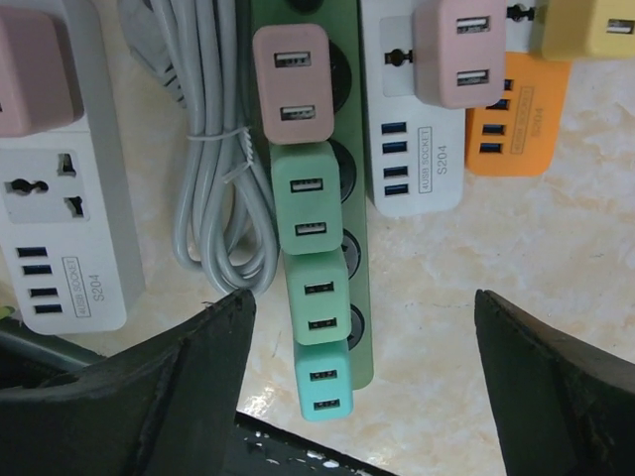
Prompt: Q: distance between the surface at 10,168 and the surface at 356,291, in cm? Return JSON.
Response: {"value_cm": 17}

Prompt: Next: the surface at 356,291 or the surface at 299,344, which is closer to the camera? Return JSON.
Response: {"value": "surface at 299,344"}

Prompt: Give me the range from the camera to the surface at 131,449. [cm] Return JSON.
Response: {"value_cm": 7}

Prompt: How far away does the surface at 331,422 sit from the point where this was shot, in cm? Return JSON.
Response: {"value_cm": 31}

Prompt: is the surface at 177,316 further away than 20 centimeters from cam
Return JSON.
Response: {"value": true}

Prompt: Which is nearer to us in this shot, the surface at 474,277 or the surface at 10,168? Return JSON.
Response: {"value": "surface at 10,168"}

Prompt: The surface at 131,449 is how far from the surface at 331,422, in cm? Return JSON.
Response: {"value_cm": 26}

